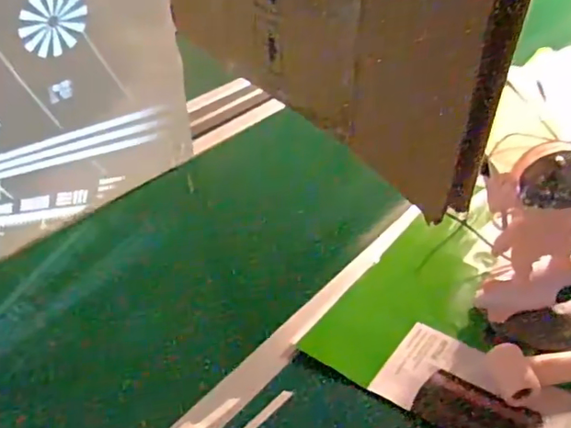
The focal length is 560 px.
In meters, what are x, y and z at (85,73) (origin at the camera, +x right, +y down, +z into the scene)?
(-0.282, -0.197, 0.809)

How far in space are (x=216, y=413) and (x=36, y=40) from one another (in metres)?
0.53

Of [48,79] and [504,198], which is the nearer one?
[504,198]

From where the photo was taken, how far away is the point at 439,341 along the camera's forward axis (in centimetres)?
63.7

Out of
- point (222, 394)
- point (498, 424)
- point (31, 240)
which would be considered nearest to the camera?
point (498, 424)

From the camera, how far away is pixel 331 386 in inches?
23.13

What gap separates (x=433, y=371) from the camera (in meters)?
0.60

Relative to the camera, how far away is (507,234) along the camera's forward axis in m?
0.60

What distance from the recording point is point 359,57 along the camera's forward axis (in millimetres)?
557

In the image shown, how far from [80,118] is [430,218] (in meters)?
0.54

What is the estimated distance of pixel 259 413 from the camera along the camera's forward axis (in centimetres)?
57.8

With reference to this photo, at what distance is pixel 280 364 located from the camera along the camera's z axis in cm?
61.4

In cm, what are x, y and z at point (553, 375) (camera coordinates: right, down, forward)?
(29.0, 17.4, 58.8)

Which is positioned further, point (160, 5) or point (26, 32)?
point (160, 5)

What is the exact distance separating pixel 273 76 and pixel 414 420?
43.0 centimetres

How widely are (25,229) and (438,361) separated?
592 mm

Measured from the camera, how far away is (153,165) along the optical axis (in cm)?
95.4

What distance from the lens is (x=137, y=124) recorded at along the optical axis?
904 mm

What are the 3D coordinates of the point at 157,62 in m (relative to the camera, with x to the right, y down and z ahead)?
(-0.201, -0.238, 0.903)

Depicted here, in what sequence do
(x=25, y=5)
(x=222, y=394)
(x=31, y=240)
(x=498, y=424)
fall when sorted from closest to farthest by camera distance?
1. (x=498, y=424)
2. (x=222, y=394)
3. (x=25, y=5)
4. (x=31, y=240)

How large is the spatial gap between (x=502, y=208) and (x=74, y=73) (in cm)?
59.3

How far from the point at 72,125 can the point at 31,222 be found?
0.495 feet

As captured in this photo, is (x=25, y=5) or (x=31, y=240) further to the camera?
(x=31, y=240)
